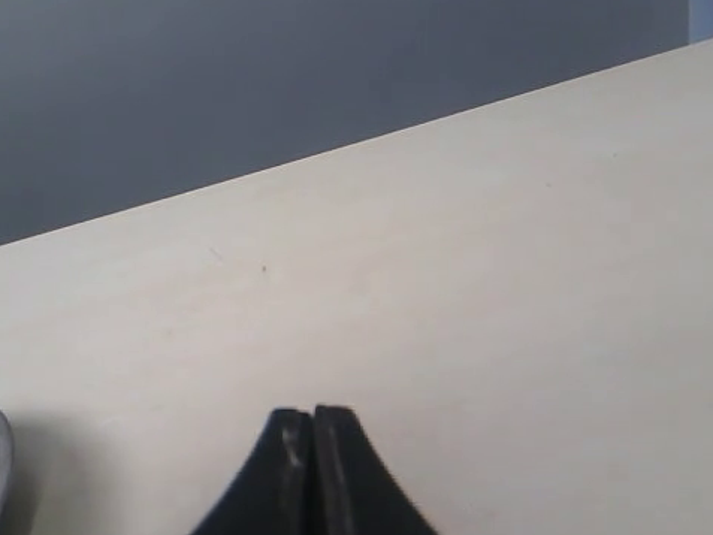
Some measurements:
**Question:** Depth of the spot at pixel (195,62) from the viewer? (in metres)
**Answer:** 0.866 m

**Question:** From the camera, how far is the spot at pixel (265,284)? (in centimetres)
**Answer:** 48.8 cm

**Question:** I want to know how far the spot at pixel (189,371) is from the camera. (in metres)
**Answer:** 0.430 m

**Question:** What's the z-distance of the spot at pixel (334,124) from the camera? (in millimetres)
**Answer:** 948 mm

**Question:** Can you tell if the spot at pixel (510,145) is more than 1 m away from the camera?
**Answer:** No

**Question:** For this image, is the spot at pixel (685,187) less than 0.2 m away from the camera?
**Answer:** No

